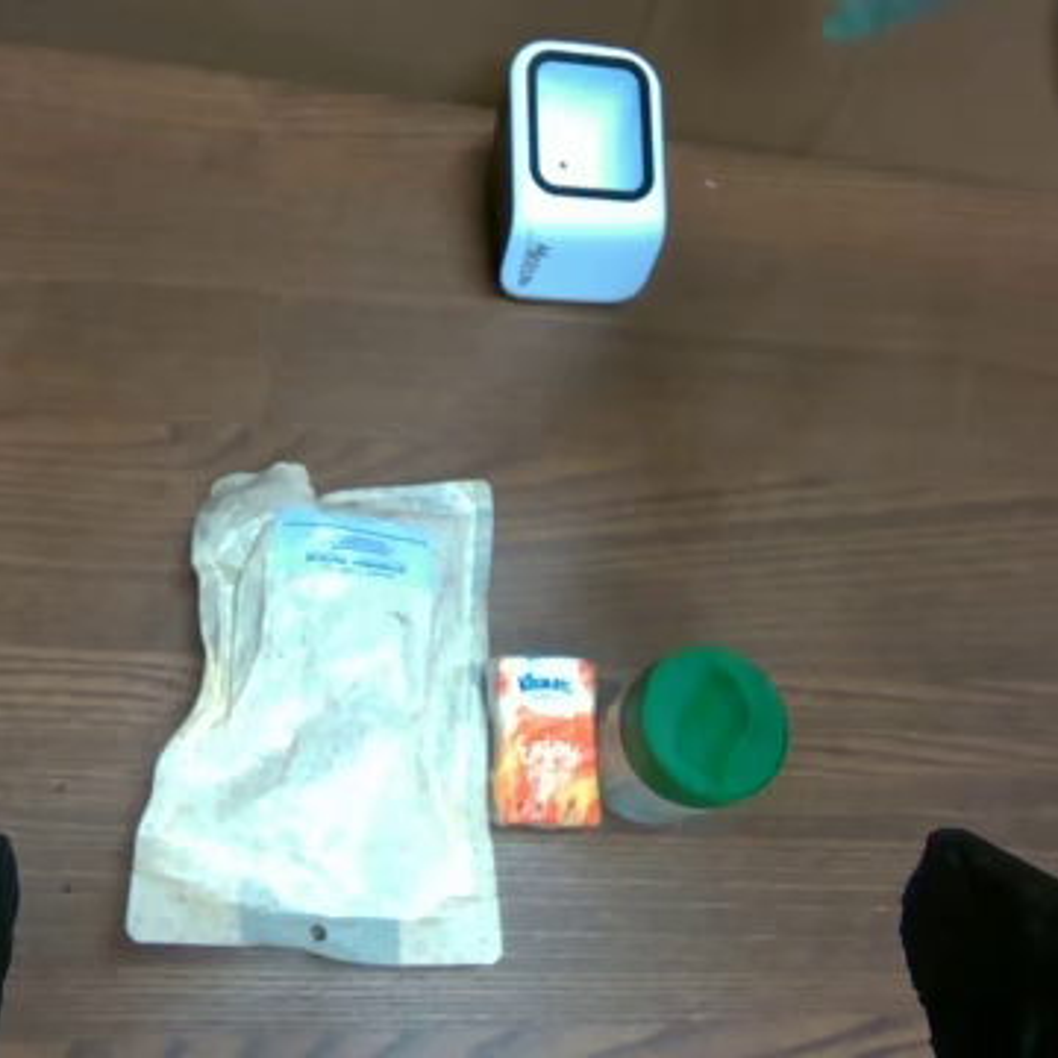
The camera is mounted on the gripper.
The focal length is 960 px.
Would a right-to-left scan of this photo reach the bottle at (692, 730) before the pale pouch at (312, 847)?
yes
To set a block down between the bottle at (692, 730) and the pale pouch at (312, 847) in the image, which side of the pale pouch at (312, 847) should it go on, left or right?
right
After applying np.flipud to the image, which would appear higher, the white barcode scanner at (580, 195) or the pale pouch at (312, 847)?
the pale pouch
